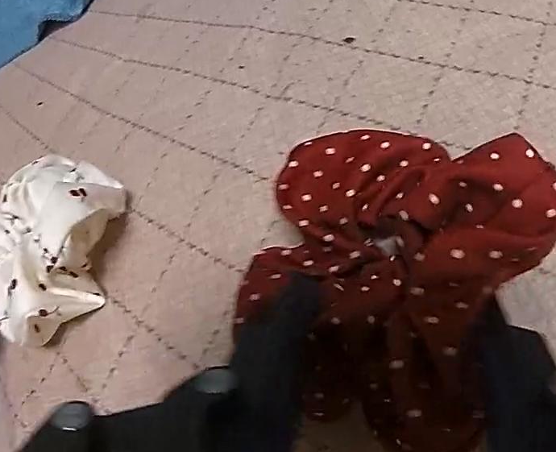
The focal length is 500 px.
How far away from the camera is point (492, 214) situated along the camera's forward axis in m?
0.097

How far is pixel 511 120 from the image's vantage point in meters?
0.148

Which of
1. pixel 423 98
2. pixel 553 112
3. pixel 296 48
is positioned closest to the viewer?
pixel 553 112

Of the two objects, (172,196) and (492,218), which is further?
(172,196)

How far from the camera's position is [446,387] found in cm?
9.6

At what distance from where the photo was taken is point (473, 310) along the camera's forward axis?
0.095m

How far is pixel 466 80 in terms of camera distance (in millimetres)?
164

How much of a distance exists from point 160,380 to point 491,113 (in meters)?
0.144

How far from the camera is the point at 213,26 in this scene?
250mm

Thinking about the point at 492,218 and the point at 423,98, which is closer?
the point at 492,218

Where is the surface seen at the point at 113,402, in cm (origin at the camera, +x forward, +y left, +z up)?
(16.2, 6.0, -6.3)

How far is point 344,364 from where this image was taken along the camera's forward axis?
112mm

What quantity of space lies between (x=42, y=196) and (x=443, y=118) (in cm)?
16.2

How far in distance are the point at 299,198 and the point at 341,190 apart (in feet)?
0.046

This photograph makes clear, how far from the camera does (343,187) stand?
0.426 ft

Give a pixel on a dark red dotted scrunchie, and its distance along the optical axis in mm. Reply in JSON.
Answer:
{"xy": [421, 232], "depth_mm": 108}

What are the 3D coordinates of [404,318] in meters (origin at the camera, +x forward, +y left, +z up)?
(0.102, -0.026, -0.020)

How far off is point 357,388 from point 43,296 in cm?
11.6
